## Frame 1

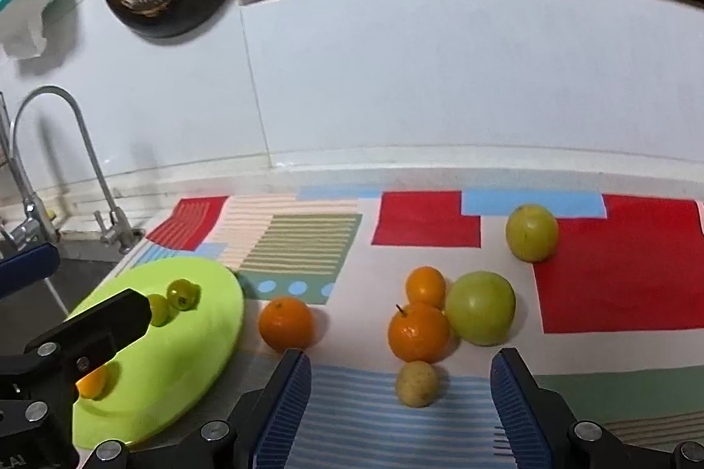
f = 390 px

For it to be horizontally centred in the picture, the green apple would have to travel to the left.
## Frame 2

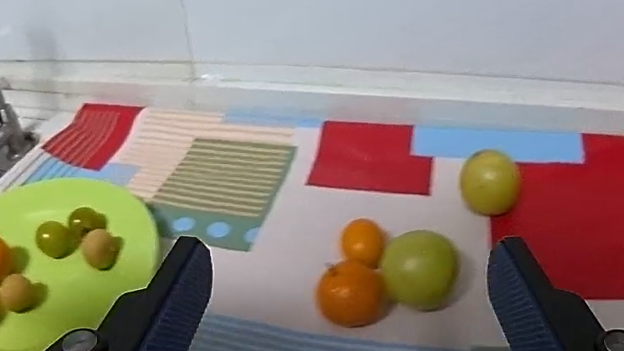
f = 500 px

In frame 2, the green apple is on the right.
